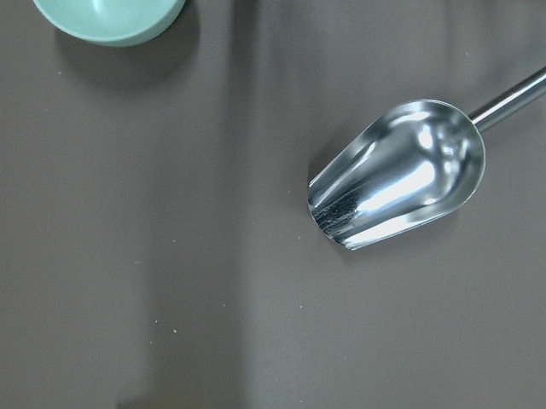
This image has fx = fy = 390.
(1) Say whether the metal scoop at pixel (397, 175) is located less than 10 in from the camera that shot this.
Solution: no
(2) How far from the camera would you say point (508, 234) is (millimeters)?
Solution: 356
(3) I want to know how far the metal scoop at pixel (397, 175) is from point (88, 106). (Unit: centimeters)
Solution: 28.8
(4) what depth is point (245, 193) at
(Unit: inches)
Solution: 14.3
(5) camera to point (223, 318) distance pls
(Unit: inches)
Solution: 14.3
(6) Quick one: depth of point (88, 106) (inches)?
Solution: 14.4
